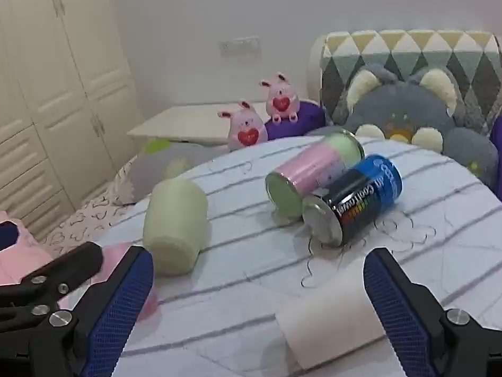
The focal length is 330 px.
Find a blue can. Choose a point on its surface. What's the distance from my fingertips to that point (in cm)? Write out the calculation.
Where the fingertips would meet: at (259, 256), depth ≈ 12.9 cm
Blue can: at (337, 211), depth ≈ 31.7 cm
Ahead = object depth - fingertip depth = 31.7 - 12.9 = 18.8 cm
Right of the fingertips ≈ 8.0 cm
Down from the fingertips ≈ 0.8 cm
Straight-line distance = √(ahead² + right² + down²) = √(18.8² + 8.0² + 0.8²) = 20.4 cm
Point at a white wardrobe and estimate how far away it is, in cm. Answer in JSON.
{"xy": [19, 113], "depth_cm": 146.2}
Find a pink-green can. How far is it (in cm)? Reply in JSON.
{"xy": [337, 151], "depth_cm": 41.4}
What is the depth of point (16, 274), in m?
0.711
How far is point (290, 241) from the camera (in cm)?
36.9
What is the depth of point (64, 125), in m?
1.715
